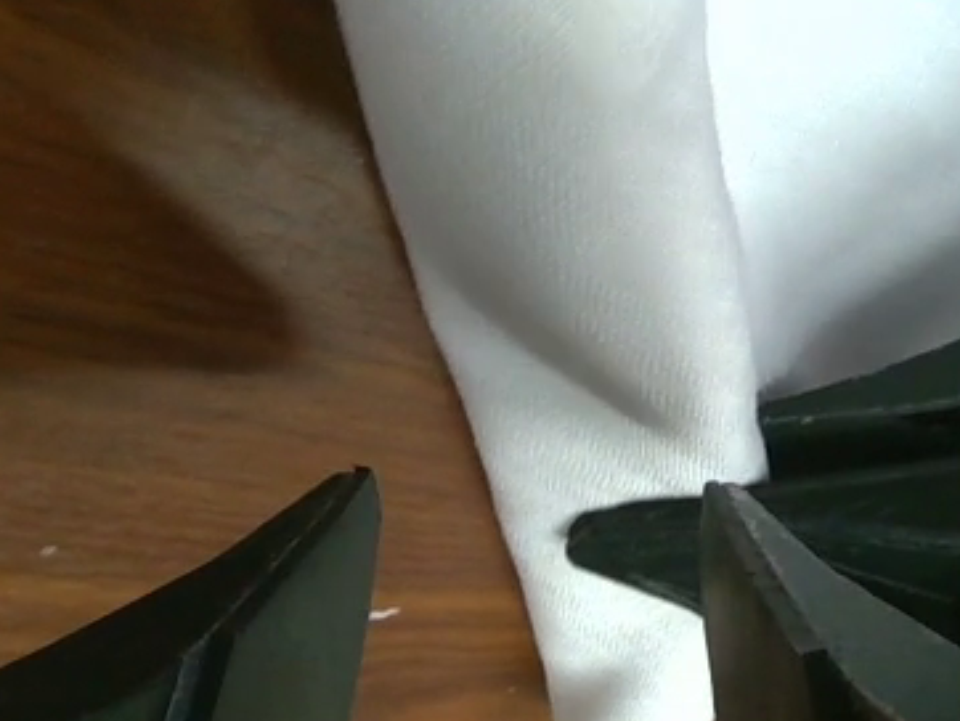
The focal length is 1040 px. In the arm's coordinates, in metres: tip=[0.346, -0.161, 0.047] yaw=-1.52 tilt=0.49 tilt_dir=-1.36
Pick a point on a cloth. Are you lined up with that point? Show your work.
Cloth: at (762, 83)
Going straight down, the gripper lands at: (459, 374)
Error right in the picture ~ 0.056 m
Error up in the picture ~ 0.035 m
Picture right, in the arm's axes = (cos(yaw), sin(yaw)) = (cos(-1.52), sin(-1.52)) = (0.051, -0.999)
Picture up, in the arm's axes = (-sin(yaw), cos(yaw)) = (0.999, 0.051)
Move = error right * picture right + error up * picture up = 0.056 * (0.051, -0.999) + 0.035 * (0.999, 0.051) = (0.038, -0.054) m
Goal = tip + move = (0.346, -0.161) + (0.038, -0.054) = (0.384, -0.215) m
Distance to move = sqrt(0.038**2 + (-0.054)**2) = 0.066 m
Lined up (within 0.02 m)? 0.066 >= 0.02, so no
